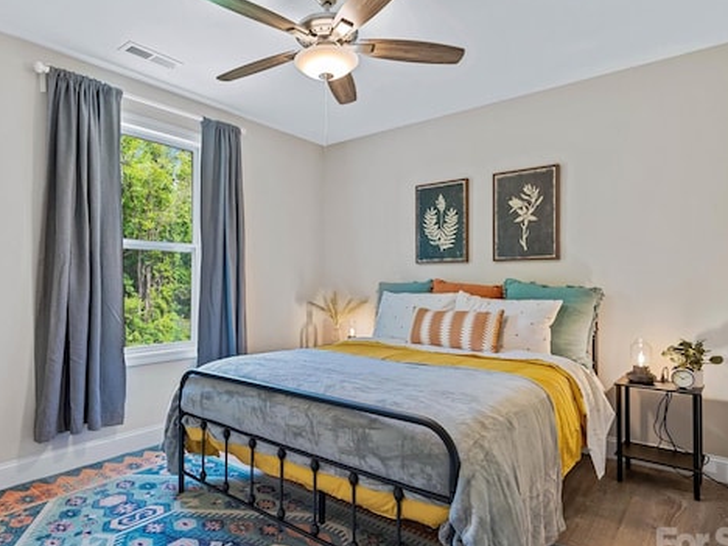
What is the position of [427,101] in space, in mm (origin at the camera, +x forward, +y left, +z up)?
(3778, -468, 1309)

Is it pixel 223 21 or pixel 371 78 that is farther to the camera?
pixel 371 78

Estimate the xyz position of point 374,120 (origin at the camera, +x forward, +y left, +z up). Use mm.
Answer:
(4181, -72, 1306)

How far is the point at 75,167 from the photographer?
8.92 feet

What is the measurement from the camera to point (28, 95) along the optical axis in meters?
2.62

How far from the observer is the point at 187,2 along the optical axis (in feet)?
7.75

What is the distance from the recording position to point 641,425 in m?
3.18

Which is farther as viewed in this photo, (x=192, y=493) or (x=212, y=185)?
(x=212, y=185)

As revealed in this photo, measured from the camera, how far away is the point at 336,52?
221 centimetres

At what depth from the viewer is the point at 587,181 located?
135 inches

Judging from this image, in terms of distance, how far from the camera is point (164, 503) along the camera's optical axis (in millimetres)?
2340

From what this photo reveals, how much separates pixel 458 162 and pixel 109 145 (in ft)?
8.55

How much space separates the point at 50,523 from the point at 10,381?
871 millimetres

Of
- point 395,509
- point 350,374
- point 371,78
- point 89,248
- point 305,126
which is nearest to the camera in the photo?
point 395,509

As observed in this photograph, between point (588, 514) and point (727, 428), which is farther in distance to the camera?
point (727, 428)

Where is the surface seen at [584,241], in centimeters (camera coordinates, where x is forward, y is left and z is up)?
(344, -149, 21)

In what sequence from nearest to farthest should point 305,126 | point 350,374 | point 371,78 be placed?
1. point 350,374
2. point 371,78
3. point 305,126

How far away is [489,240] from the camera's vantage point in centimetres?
385

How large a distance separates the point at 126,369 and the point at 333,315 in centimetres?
193

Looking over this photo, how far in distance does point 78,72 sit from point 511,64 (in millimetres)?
2713

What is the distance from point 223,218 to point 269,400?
195 centimetres

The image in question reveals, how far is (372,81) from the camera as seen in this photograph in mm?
3374

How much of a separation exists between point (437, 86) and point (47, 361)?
3091mm
